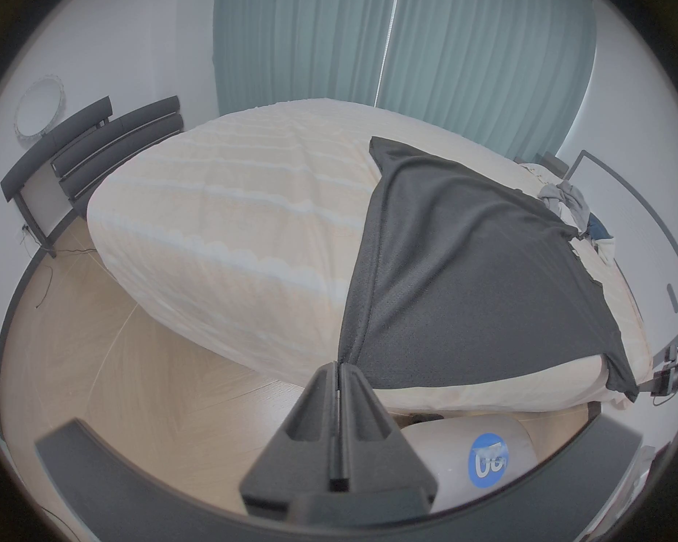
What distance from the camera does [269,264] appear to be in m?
0.148

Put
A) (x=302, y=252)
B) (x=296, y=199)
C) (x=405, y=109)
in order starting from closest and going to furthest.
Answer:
(x=302, y=252) < (x=296, y=199) < (x=405, y=109)

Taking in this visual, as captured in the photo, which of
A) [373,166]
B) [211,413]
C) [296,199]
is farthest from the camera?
[211,413]

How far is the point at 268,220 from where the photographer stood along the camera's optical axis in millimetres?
170

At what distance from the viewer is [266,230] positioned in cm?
16.4

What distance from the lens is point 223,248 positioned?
15.0 centimetres

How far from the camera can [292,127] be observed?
374mm

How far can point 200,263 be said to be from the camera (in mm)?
147

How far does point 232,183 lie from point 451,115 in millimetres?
1773

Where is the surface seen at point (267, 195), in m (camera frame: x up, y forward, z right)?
(0.083, 0.191, -0.078)

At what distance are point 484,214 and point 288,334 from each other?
292 millimetres

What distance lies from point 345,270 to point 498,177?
618mm

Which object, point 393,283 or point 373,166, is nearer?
point 393,283

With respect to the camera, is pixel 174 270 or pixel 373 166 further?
pixel 373 166

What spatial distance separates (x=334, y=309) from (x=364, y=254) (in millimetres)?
53

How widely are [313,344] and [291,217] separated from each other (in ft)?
0.392

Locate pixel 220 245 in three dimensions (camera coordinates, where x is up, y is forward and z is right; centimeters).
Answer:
(2.3, 15.1, -10.6)

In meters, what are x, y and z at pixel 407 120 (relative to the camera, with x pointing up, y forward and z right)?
(0.774, 0.775, 0.355)

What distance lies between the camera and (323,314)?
0.143 metres

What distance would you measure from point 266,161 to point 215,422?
1.965 ft

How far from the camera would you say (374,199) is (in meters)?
0.208

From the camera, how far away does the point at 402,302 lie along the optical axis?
0.447ft
